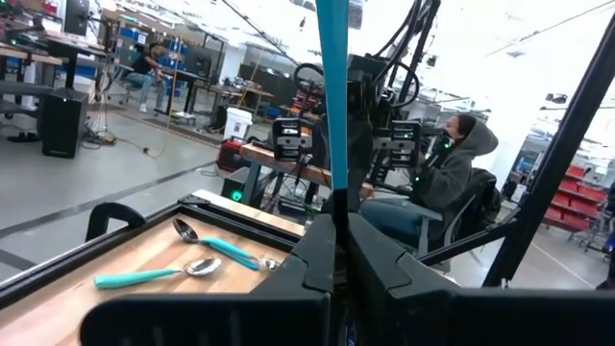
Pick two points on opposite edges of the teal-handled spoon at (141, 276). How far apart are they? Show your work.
Actual span: about 19.2 cm
Opposite edges: (94, 283), (219, 265)
Apparent span = sqrt((219 - 94)^2 + (283 - 265)^2) = 126 px
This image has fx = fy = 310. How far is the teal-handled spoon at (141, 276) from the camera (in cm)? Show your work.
Distance = focal length * actual span / apparent span = 310 * 19.2 / 126 = 47.2 cm
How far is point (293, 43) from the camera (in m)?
5.111
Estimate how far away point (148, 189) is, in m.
2.868
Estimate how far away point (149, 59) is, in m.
4.924
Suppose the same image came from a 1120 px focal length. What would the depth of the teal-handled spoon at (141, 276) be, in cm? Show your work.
Distance = focal length * actual span / apparent span = 1120 * 19.2 / 126 = 170.7 cm
